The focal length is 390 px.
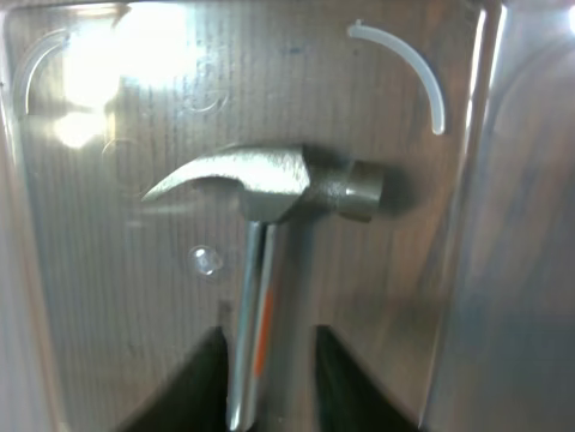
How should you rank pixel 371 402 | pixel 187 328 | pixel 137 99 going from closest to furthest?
1. pixel 371 402
2. pixel 137 99
3. pixel 187 328

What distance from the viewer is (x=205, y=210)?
137 millimetres

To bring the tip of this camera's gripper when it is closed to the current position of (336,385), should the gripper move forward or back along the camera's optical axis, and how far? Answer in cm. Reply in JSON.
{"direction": "back", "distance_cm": 2.7}

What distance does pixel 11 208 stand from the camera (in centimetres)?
15.5

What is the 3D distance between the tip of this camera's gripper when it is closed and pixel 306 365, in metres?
0.055

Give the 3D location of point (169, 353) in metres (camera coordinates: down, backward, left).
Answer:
(0.057, -0.160, 0.049)

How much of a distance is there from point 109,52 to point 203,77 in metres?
0.035

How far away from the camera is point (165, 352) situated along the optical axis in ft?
0.524

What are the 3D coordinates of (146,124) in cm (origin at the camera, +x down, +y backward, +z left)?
(-3.2, -13.2, 4.9)

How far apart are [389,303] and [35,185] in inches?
5.59

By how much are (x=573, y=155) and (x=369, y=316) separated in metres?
0.076

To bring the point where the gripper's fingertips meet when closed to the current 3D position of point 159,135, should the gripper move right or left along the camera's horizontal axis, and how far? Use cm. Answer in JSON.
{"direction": "left", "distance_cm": 3.9}

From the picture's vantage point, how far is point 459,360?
0.437 ft

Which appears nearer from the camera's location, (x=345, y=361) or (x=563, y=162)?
(x=345, y=361)

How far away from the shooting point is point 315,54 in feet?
0.376

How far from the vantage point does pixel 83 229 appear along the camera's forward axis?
15.1cm

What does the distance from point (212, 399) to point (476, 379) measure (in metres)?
0.100

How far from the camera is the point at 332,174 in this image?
0.373 feet

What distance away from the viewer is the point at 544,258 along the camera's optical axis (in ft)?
0.387

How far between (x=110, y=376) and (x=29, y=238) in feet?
0.231

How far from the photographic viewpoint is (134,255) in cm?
14.9

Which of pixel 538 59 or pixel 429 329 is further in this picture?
pixel 429 329

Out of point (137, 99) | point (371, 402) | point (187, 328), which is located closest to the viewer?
point (371, 402)

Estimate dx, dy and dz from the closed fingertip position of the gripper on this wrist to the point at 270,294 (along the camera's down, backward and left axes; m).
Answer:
(-0.008, -0.037, 0.001)

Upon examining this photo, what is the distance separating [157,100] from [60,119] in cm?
4.1

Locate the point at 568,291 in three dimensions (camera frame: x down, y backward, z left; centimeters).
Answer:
(2.2, -11.9, -8.4)

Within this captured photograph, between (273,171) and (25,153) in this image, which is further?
(25,153)
